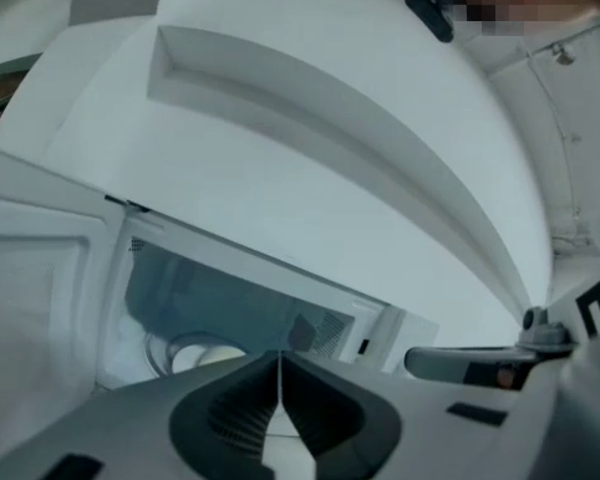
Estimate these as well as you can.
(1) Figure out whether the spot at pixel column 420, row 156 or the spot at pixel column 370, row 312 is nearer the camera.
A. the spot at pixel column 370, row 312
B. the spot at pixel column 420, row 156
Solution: A
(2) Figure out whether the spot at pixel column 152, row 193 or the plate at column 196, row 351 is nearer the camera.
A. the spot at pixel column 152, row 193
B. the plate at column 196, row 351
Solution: B
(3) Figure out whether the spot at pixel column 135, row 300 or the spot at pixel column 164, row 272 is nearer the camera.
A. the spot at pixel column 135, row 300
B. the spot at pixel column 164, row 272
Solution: A
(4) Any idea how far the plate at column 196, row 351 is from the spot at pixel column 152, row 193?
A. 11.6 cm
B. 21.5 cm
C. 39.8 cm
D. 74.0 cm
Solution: C
